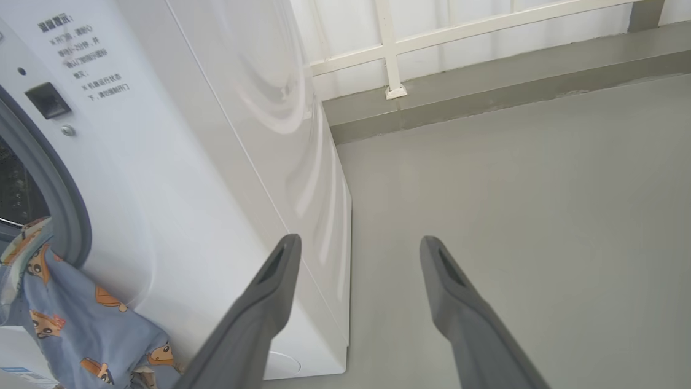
Input: Estimate how far from the lens the surface at column 660, row 249 is. (in cm)
Output: 45 centimetres, roughly.
Input: Is the surface at column 312, row 154 more distant from the camera than 90 centimetres? Return a boolean.
Output: false
Input: At what distance from the camera does the surface at column 637, row 161 appear? (in cm)
Output: Somewhere near 61 centimetres.
Input: Is the separation between the surface at column 499, row 242 and the camera under 30 centimetres? Return a boolean.
Output: false
Input: What depth would a depth sensor at the camera report for the surface at column 405, row 190? (in cm)
Output: Close to 74 centimetres.
